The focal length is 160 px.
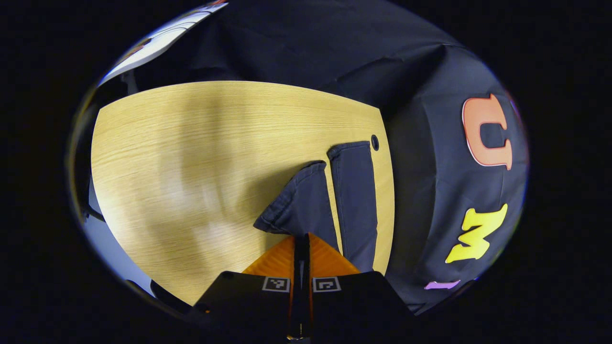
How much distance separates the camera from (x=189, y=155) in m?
0.145

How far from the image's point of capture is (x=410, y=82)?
361 millimetres

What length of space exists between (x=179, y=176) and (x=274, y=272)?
158mm

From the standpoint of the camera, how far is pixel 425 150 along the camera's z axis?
418 mm

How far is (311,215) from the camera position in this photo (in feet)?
0.772

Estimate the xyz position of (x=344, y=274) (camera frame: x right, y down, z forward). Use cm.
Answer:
(2.5, 7.1, 7.4)

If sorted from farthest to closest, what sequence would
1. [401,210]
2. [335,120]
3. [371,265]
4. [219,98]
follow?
[401,210] → [371,265] → [335,120] → [219,98]

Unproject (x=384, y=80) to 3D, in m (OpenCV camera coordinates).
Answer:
(0.311, -0.424, 0.430)

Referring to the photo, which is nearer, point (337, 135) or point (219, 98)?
point (219, 98)

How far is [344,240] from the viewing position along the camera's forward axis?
31.0 centimetres

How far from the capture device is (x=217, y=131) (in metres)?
0.168

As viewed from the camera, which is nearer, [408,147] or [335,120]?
[335,120]

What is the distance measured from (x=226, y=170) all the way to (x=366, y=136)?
36.5 centimetres

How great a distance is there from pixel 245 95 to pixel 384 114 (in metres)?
0.530

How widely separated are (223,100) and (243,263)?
267mm

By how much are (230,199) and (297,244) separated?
4.34 inches

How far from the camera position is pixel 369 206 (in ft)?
1.249

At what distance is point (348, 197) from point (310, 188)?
0.122 meters

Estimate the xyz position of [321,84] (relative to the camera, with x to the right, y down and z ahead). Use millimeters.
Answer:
(71, -453, 565)

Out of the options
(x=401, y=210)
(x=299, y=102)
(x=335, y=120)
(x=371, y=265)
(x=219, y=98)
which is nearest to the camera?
(x=219, y=98)

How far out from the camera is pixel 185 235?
0.133m

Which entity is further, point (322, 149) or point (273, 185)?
point (322, 149)

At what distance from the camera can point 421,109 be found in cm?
37.6
